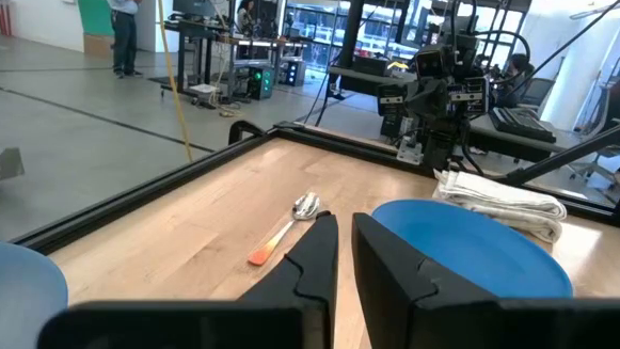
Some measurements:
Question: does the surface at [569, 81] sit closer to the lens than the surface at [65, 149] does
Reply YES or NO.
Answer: NO.

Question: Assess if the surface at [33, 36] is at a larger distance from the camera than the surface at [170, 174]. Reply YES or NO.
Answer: YES.

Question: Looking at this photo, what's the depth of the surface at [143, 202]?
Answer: Approximately 45 cm.

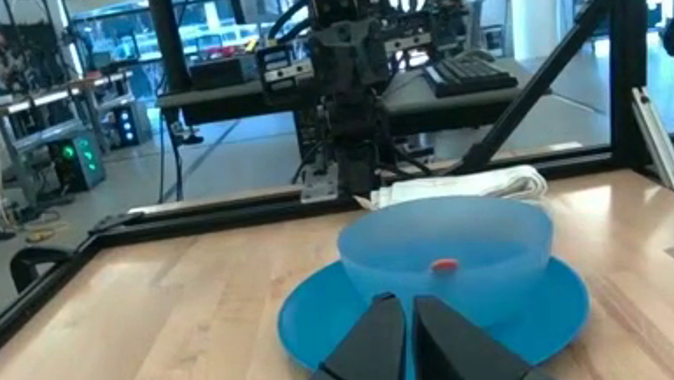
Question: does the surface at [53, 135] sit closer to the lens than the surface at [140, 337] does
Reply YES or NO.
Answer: NO.

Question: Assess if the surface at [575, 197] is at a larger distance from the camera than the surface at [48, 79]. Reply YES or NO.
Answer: NO.

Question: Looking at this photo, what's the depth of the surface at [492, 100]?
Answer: Approximately 107 cm.

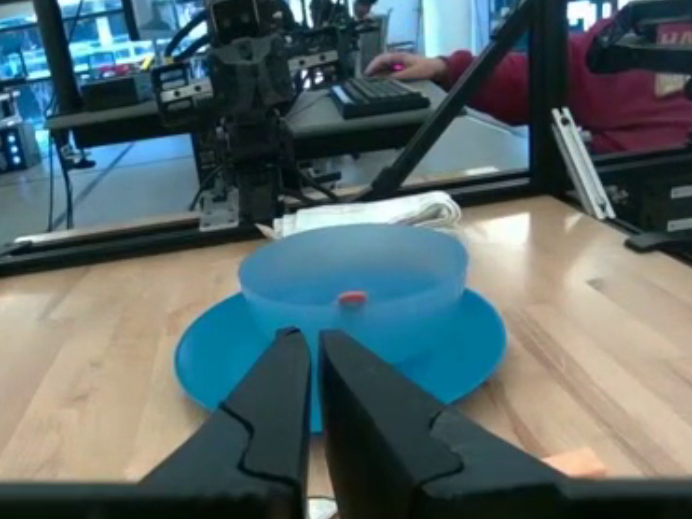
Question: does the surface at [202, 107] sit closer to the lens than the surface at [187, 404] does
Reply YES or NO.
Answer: NO.

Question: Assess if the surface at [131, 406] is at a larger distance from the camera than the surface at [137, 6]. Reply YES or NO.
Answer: NO.

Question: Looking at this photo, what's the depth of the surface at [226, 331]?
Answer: Approximately 50 cm.

